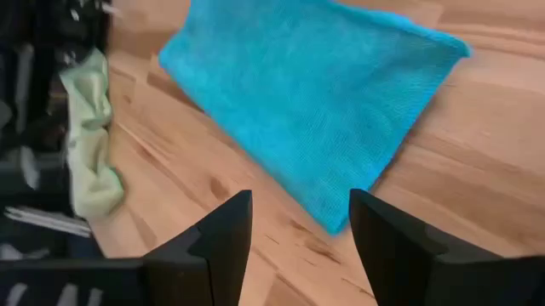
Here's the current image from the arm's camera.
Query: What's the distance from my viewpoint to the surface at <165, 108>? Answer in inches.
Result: 14.6 in
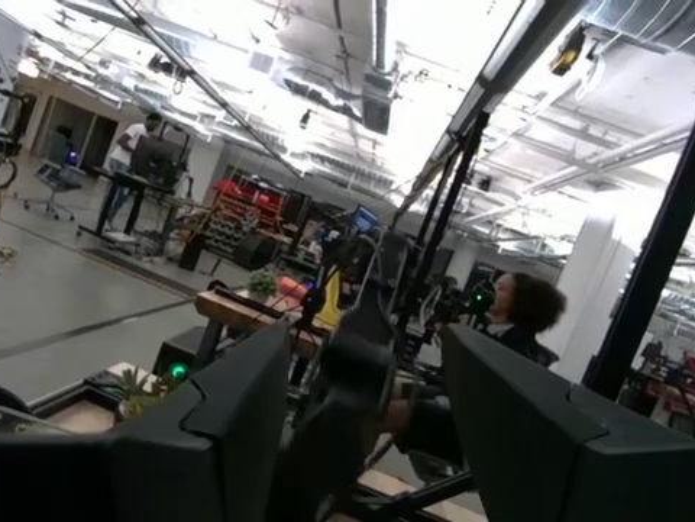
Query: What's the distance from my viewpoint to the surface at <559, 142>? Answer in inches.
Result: 189.5 in
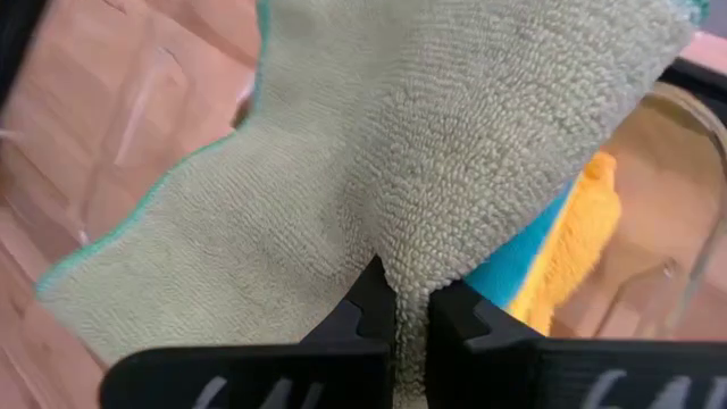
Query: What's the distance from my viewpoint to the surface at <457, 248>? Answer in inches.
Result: 3.3 in
